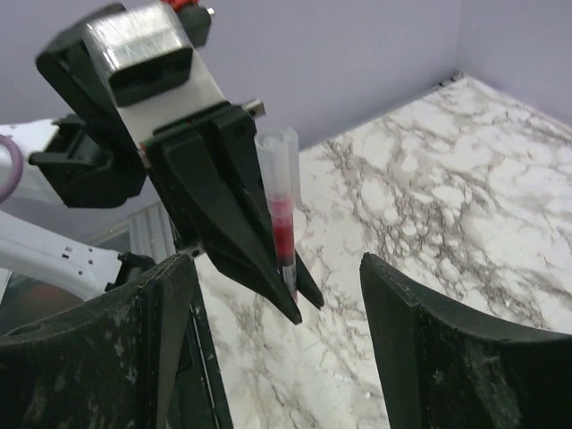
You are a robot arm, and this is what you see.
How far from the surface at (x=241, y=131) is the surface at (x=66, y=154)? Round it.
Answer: around 18cm
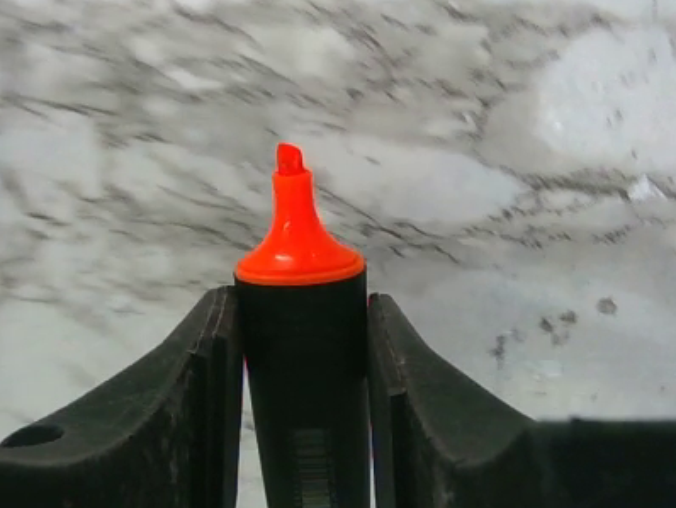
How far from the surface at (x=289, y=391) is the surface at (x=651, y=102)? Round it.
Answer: around 14cm
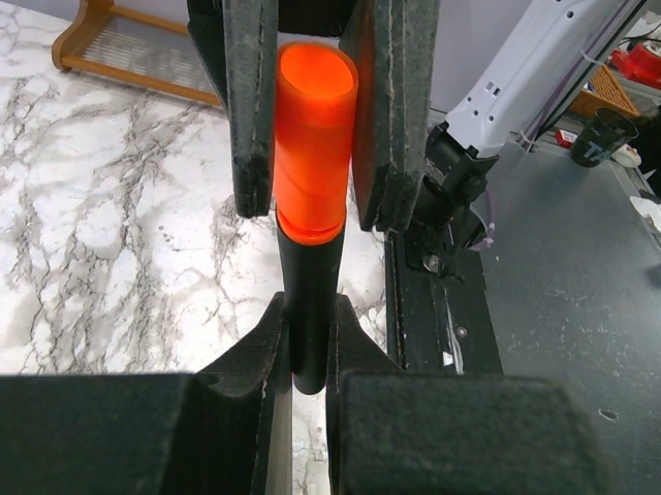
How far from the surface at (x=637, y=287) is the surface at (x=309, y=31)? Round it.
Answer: around 72cm
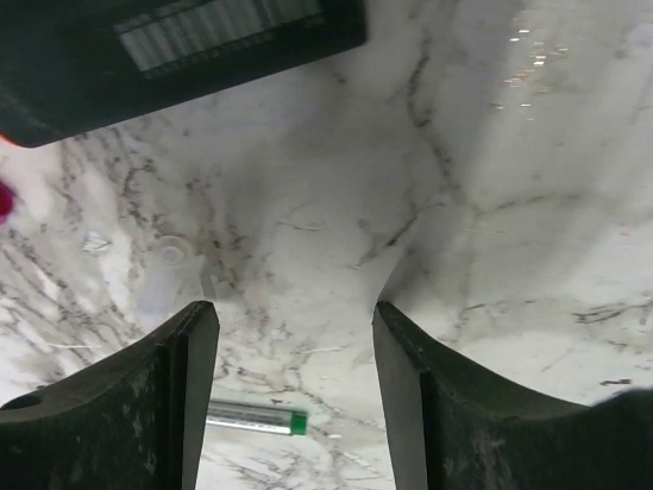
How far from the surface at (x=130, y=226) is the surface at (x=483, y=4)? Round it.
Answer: around 10cm
